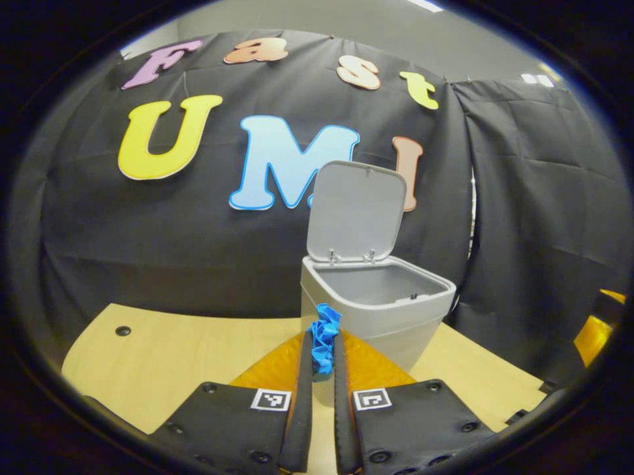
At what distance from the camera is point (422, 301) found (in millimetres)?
231

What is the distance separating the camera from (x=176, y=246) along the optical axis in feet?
1.669

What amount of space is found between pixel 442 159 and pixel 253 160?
0.724 metres

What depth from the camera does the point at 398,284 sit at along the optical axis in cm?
41.6

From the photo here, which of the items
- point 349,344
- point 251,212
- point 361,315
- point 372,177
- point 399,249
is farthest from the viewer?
point 399,249

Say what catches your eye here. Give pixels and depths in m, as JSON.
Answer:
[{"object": "desktop", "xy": [175, 355], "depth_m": 0.353}]

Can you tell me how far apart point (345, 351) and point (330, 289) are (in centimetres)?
15.5

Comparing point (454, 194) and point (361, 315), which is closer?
point (361, 315)

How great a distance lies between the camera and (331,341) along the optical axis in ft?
0.410

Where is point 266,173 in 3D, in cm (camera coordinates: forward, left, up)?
(53.7, 13.6, 19.6)

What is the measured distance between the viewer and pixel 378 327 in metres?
0.217

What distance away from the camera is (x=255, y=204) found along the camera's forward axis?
0.545 m

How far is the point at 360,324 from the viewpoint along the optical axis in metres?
0.216

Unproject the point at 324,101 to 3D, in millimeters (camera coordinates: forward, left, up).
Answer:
(543, -23, 496)

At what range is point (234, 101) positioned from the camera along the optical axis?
46.7 centimetres

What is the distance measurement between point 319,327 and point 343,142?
0.616 meters

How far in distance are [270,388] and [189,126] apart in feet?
2.181
